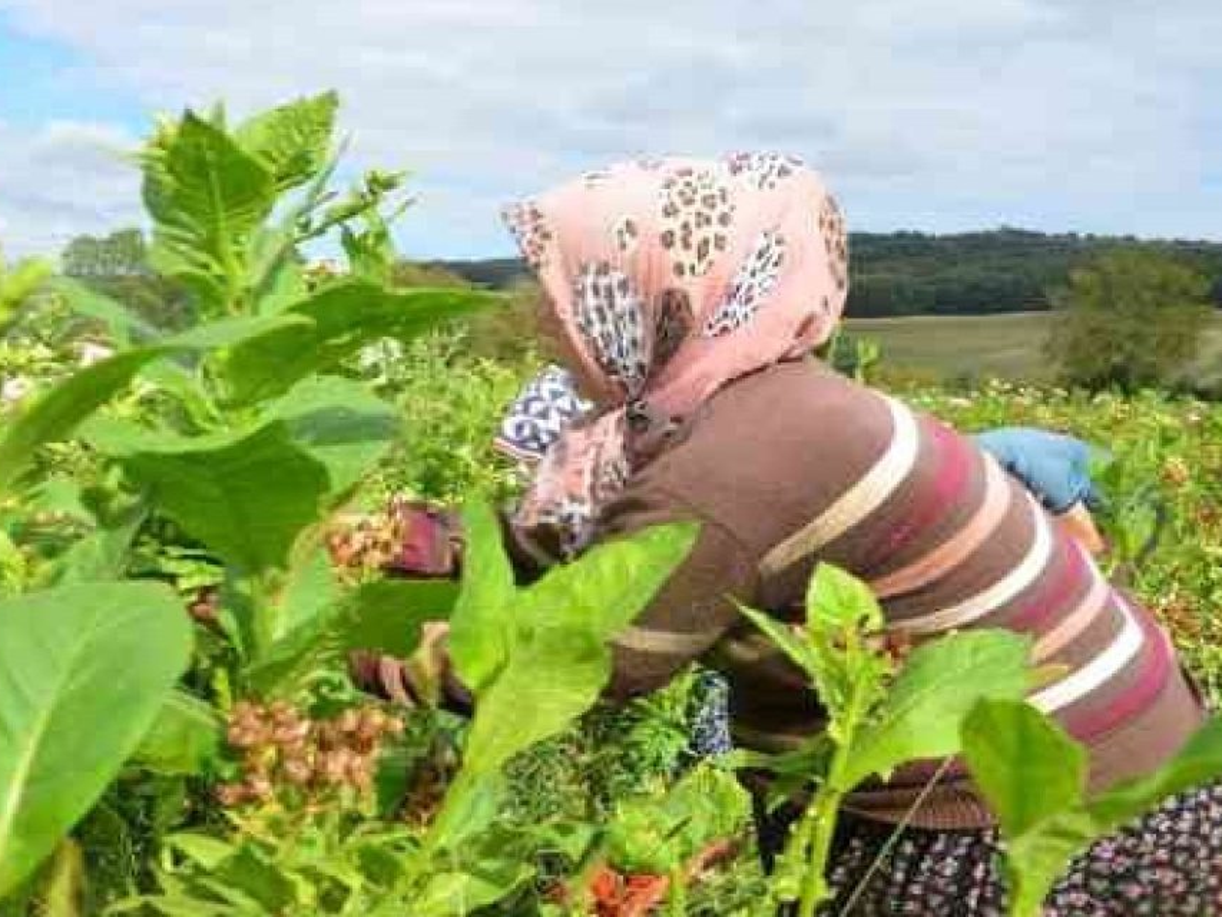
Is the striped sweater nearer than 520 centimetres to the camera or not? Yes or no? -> yes
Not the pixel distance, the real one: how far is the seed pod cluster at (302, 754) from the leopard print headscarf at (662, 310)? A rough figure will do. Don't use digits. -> one hundred six centimetres
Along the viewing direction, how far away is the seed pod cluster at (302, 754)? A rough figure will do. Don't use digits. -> one hundred sixty-two centimetres
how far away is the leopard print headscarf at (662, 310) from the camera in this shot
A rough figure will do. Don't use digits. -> two hundred fifty-eight centimetres
